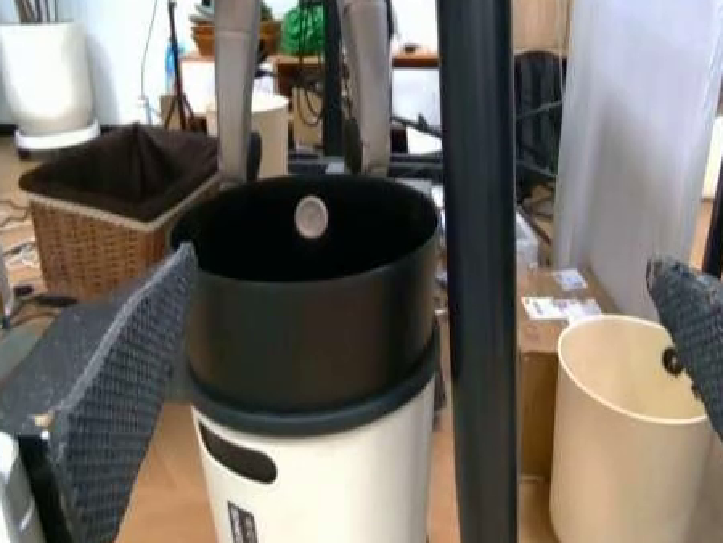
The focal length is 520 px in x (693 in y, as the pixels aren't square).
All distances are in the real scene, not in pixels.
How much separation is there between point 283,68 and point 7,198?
1226mm

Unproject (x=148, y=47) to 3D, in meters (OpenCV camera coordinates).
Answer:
(-1.129, -0.893, 2.736)

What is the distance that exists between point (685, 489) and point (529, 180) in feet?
4.46

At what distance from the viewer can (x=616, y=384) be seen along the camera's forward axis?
83.9cm

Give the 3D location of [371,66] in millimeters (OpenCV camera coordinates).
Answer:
(21, -300, 1009)

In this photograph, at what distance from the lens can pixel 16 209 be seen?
2.06m

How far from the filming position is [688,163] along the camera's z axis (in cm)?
73.2

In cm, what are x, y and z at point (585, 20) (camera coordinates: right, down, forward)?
(47.7, -40.1, 108.7)

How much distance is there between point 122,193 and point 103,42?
1.79 meters

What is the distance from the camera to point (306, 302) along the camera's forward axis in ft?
1.10

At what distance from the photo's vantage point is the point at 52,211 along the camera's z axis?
1.12 metres

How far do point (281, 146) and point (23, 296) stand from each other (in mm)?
806

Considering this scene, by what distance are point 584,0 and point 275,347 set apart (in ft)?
3.40

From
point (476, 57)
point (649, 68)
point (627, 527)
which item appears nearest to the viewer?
point (476, 57)

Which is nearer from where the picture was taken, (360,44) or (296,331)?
(296,331)

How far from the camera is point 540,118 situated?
1.96 m

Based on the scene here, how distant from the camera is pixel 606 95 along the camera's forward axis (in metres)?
0.99

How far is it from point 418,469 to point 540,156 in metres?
1.78

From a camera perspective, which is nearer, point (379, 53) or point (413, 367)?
point (413, 367)

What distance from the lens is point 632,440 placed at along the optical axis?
0.66 meters

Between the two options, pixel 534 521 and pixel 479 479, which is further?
pixel 534 521

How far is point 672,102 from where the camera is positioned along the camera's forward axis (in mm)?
762

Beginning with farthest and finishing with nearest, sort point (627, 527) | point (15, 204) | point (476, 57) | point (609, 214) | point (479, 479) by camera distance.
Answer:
point (15, 204), point (609, 214), point (627, 527), point (479, 479), point (476, 57)
